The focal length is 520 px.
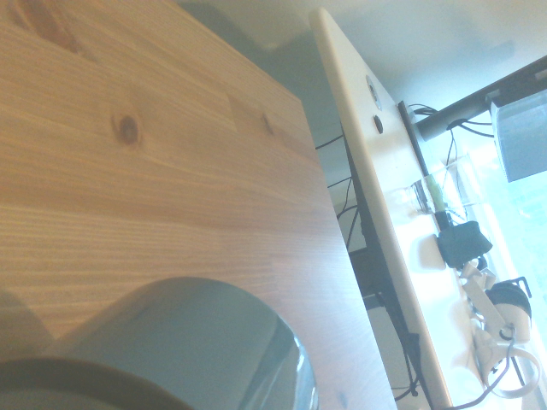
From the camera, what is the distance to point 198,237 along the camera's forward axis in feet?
0.918

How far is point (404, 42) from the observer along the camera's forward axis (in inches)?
41.23

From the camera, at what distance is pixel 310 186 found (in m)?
0.482

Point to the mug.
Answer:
(180, 342)

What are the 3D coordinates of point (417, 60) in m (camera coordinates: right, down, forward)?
(0.315, -0.325, 1.118)

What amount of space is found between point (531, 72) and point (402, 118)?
27.0 cm

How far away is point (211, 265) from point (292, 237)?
0.128 m

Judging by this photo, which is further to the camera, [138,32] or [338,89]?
[338,89]

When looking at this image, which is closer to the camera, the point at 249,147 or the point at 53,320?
the point at 53,320

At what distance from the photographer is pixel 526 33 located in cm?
112.9

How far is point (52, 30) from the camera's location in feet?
0.770

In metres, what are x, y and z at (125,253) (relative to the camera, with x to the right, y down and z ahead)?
(-0.063, 0.018, 0.224)

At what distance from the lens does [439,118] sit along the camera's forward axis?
3.830 feet

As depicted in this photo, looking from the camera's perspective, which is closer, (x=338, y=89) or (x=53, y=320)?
(x=53, y=320)

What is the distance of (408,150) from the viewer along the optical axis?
103.8cm

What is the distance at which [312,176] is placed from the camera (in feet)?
1.634

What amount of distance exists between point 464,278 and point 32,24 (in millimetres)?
986

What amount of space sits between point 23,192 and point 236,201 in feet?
0.532
